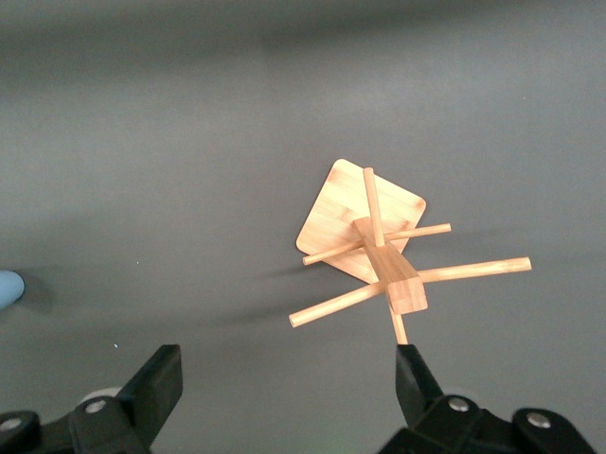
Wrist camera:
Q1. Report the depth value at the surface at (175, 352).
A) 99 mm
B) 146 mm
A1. B

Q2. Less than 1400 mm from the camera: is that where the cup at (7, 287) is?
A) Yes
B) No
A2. A

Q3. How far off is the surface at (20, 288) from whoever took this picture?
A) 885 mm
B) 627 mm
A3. B

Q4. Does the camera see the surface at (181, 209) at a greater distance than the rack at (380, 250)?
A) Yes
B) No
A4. A

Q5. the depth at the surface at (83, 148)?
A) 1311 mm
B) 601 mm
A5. B

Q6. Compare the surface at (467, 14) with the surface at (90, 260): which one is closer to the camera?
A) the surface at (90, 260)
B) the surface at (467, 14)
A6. B

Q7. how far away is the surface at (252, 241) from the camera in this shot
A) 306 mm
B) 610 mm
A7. B

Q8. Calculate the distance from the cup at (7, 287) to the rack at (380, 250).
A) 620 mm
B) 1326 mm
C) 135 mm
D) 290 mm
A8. A

